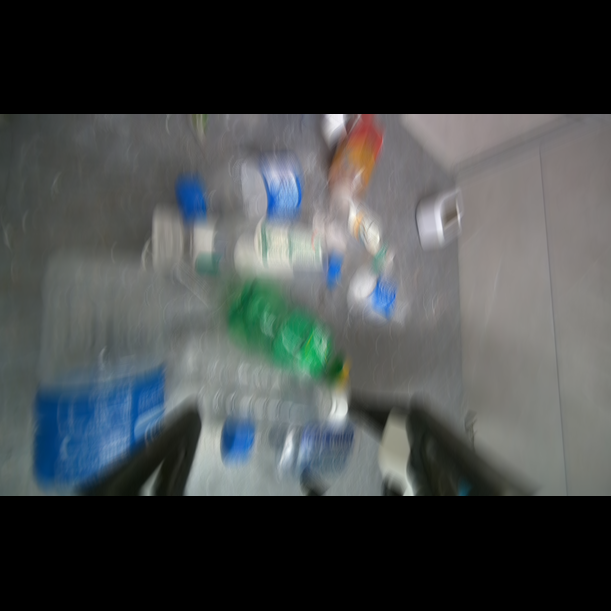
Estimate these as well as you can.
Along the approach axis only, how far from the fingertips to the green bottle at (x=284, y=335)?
approx. 10.3 cm

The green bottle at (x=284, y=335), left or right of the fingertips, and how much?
left by 1.8 cm

